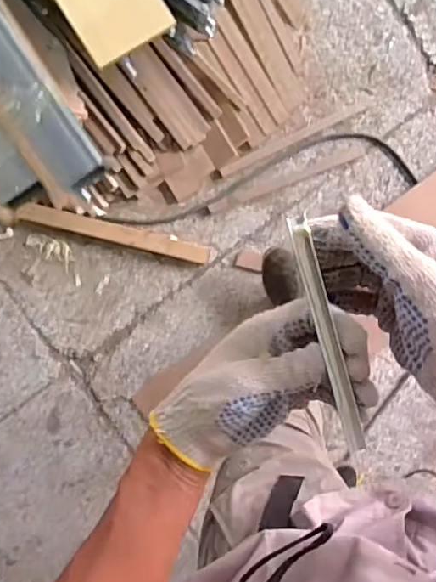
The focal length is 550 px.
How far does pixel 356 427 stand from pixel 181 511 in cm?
14.5

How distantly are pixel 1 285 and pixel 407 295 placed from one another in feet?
4.64

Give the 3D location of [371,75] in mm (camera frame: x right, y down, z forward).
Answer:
(408, -549, 1447)

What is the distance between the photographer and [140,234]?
1491mm

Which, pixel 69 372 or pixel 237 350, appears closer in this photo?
pixel 237 350

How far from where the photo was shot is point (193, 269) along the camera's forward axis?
1483mm

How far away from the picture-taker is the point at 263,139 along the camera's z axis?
145.5 centimetres

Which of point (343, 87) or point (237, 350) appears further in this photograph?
point (343, 87)

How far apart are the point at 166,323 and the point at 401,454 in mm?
726

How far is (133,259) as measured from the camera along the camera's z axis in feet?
4.90

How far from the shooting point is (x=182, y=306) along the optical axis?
1489 millimetres

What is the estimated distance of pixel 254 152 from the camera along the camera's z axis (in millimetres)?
1459

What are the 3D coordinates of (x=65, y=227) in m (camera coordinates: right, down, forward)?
(-0.367, -0.148, 1.499)

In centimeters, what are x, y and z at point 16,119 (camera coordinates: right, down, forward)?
(-18.8, -16.2, 60.0)

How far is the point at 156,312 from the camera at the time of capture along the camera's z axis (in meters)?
1.50

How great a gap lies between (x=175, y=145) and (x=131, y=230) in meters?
0.24

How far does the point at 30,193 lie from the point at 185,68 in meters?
0.94

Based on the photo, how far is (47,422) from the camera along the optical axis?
5.046 ft

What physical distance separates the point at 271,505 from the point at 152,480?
0.25 metres

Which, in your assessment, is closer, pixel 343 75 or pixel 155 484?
pixel 155 484

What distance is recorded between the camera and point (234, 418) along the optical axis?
0.36 m
